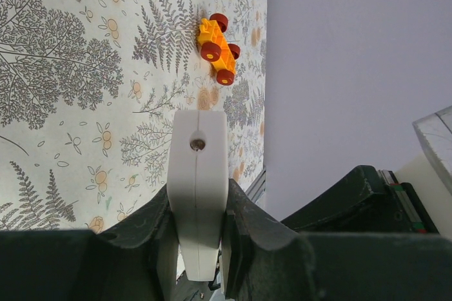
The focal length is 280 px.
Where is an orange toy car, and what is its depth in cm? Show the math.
Position in the image: (224, 62)
Opposite edges: (206, 19), (233, 82)
Size in pixels = √((233 − 206)² + (82 − 19)²) = 69 px
Physical size ≈ 9.9 cm
Depth = focal length × physical size ÷ size in pixels = 280 × 9.9 ÷ 69 = 40.2 cm
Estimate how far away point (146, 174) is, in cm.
30.4
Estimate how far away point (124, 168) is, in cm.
26.9
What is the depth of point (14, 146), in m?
0.174
